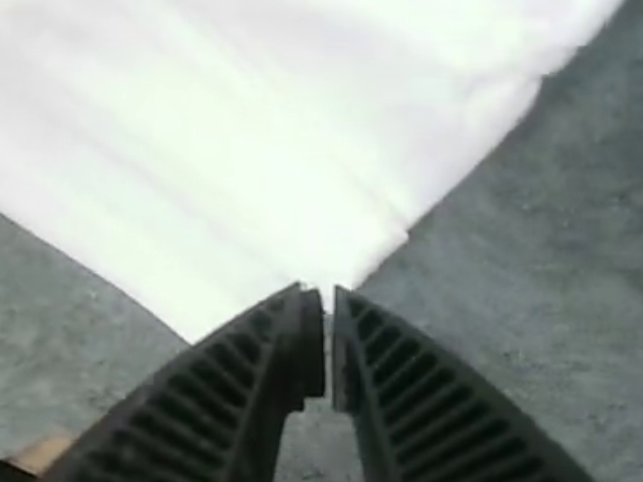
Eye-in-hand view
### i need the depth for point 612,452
about 0.202 m

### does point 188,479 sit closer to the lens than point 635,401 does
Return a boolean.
true

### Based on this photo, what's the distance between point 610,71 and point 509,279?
about 0.052 m

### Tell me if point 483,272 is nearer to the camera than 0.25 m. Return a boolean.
true

